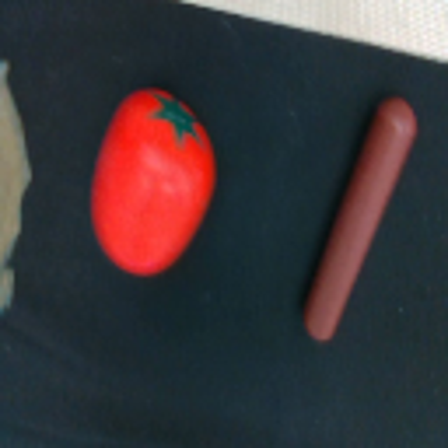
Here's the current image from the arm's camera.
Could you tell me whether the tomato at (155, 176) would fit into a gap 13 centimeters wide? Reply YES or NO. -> YES.
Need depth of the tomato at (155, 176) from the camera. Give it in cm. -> 18.3 centimeters.
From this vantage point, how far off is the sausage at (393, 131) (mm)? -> 201 millimeters.
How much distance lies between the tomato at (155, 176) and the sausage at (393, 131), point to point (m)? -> 0.112 meters.
